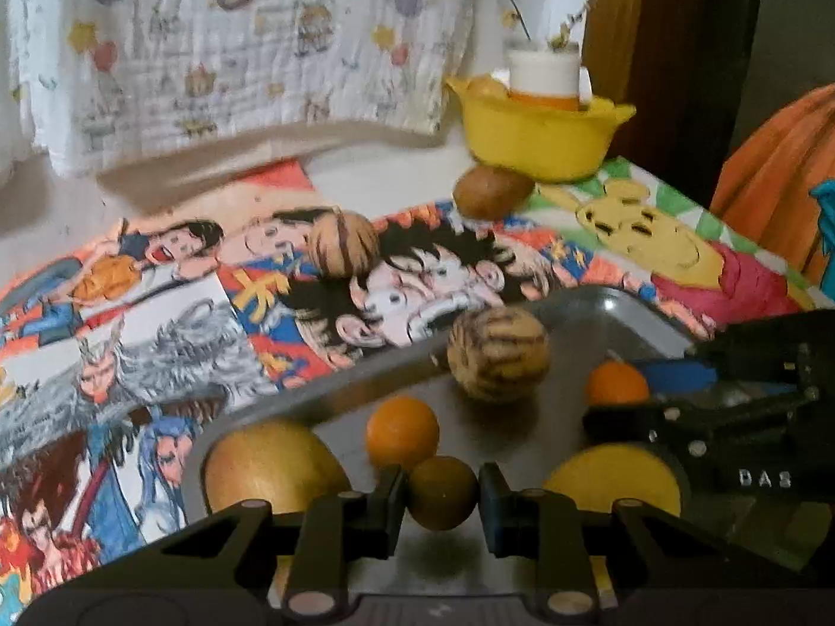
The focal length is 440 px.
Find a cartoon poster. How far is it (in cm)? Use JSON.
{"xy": [81, 432], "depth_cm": 19.0}
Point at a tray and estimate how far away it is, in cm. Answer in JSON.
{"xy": [533, 435], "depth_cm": 22.2}
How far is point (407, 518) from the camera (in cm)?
18.7
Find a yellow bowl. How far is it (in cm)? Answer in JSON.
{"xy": [544, 142], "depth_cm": 40.7}
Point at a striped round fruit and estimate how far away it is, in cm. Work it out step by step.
Position in the image: (497, 349)
Endpoints: (448, 362), (549, 349)
Size in pixels = sqrt((549 - 448)**2 + (362 - 349)**2) = 102 px
Physical size ~ 5.1 cm
Distance from the camera = focal length * physical size / size in pixels = 440 * 5.1 / 102 = 22.0 cm
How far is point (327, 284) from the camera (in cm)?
30.8
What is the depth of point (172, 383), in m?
0.230
